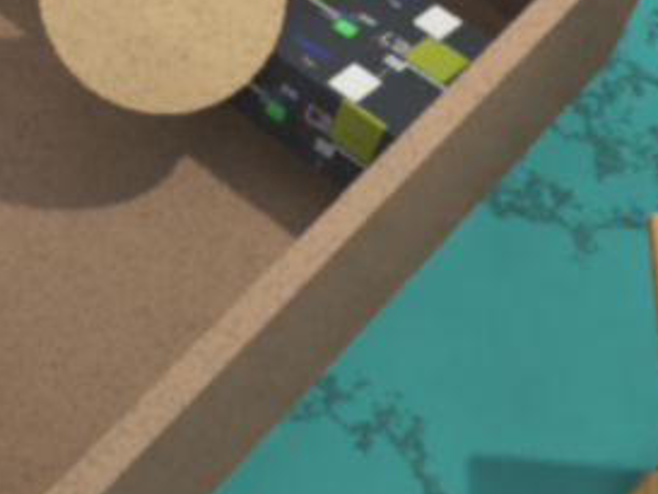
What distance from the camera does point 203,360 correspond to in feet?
1.271

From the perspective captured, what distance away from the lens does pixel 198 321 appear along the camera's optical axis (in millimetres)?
524

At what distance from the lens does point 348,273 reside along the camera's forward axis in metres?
0.447

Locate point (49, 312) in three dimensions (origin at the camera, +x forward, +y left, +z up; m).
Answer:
(0.517, 0.110, -0.026)

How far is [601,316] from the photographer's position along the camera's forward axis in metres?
0.552

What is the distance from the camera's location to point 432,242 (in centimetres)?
53.9

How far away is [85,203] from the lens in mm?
544

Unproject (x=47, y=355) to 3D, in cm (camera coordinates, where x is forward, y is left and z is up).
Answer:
(50.8, 10.9, -4.2)

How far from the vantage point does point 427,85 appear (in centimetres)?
53.3

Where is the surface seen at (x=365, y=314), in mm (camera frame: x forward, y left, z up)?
(517, -14, -26)

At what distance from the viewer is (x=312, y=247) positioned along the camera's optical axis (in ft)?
1.349

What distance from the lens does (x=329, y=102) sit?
0.516 metres
